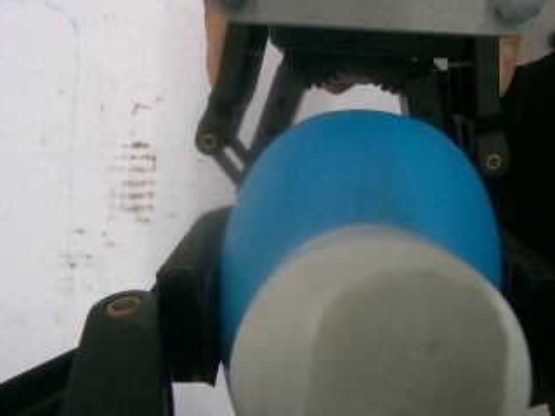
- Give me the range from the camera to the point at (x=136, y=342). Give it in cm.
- 6.2 cm
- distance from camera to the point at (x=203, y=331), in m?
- 0.074 m
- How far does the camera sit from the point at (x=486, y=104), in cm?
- 11.2 cm
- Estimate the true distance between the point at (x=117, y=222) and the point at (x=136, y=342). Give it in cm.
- 30.7 cm
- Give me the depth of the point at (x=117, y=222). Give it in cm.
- 34.4 cm
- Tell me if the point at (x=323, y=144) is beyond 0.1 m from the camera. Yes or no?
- No
